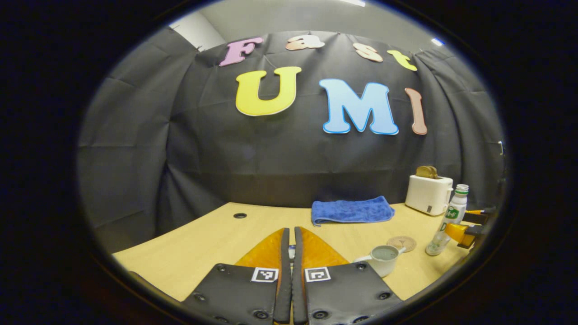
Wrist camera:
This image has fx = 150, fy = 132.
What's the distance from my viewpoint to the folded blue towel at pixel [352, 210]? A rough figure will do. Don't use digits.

fifty-four centimetres

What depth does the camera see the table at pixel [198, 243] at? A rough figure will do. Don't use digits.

thirty centimetres

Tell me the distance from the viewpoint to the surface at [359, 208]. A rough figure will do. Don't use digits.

fifty-five centimetres

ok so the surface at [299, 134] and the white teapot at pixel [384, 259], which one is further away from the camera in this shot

the surface at [299, 134]

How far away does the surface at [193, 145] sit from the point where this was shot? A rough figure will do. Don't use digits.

sixty-four centimetres

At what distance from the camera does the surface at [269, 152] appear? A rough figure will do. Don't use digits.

sixty-six centimetres

